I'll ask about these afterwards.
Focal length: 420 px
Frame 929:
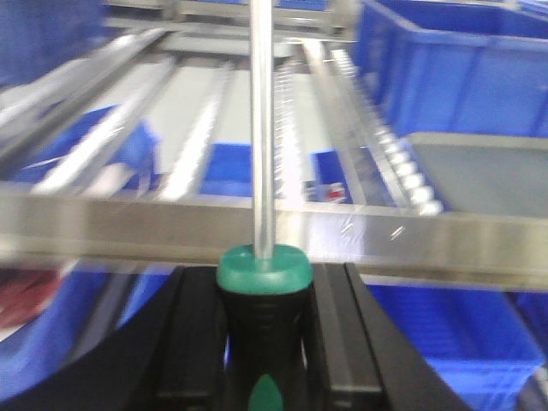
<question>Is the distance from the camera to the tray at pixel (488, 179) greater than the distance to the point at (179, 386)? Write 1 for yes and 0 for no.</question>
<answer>1</answer>
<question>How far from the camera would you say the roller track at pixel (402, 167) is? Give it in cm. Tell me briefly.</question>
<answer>About 54.8 cm.</answer>
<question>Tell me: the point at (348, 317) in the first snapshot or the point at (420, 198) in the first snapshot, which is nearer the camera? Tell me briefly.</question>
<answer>Looks like the point at (348, 317) in the first snapshot.</answer>
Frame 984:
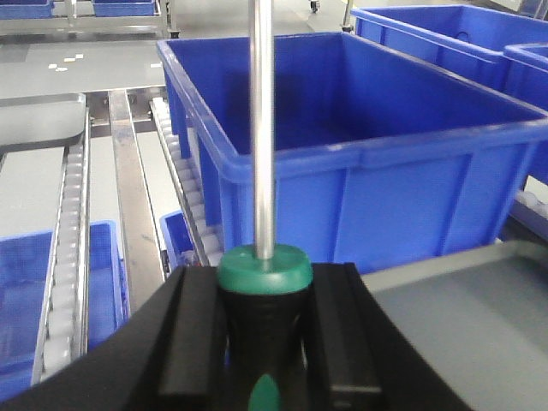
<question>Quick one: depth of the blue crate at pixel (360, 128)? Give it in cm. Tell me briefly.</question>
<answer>Around 77.1 cm.</answer>
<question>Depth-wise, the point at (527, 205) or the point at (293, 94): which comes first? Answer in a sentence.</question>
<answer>The point at (527, 205) is closest.</answer>
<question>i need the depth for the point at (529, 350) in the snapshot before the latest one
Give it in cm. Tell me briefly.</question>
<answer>Approximately 79.8 cm.</answer>
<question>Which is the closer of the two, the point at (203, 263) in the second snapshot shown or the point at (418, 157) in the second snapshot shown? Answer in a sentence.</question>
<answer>That would be the point at (418, 157) in the second snapshot shown.</answer>
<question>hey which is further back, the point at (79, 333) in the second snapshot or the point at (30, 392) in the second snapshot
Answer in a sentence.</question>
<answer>The farther one is the point at (79, 333) in the second snapshot.</answer>
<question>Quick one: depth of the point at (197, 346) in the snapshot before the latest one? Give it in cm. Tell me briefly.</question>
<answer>Close to 8.0 cm.</answer>
